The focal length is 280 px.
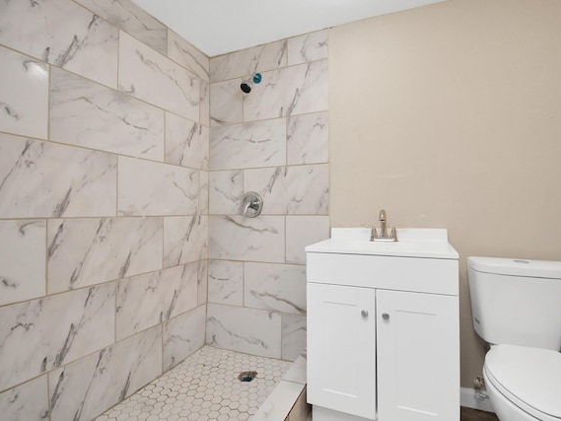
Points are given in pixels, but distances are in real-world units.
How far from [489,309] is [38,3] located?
7.88ft

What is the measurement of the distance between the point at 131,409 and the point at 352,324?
47.2 inches

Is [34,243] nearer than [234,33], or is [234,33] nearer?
[34,243]

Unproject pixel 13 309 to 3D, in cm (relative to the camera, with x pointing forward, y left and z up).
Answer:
(112, 103, -38)

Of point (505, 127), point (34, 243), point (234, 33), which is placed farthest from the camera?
point (234, 33)

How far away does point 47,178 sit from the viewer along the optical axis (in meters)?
1.23

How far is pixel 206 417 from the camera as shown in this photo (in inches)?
54.8

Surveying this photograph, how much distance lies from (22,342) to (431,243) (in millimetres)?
1934

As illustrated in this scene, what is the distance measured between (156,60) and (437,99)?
168 cm

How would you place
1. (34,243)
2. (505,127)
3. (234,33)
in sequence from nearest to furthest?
(34,243)
(505,127)
(234,33)

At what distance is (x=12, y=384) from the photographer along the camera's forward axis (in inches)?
43.7

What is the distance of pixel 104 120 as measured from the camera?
1.45 meters

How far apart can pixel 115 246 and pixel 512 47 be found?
232cm

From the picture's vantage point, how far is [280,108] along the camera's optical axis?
1.95 metres

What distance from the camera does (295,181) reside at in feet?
6.25

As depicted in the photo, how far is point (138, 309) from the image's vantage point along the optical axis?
1.62 meters

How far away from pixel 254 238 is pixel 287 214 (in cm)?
30

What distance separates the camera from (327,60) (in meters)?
1.83

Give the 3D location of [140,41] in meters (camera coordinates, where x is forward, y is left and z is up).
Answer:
(1.65, 0.80, 0.97)

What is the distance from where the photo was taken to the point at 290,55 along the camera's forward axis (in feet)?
6.33

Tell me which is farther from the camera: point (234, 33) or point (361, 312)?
point (234, 33)

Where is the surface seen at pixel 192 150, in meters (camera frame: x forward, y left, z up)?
(2.03, 0.62, 0.43)
